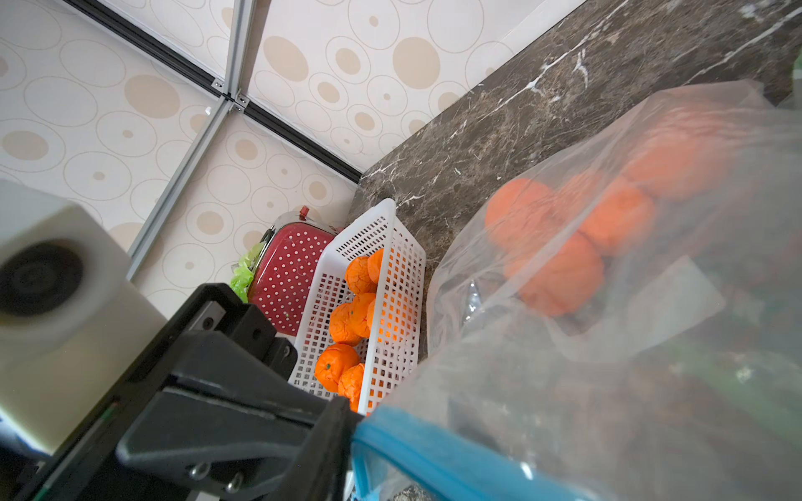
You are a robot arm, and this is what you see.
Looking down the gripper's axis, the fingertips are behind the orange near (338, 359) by 26 centimeters.
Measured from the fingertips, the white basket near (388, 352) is 25 centimeters away.
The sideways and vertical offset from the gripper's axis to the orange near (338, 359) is 10 centimeters left and 26 centimeters down.
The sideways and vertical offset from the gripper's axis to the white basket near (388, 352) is 2 centimeters left and 17 centimeters down.
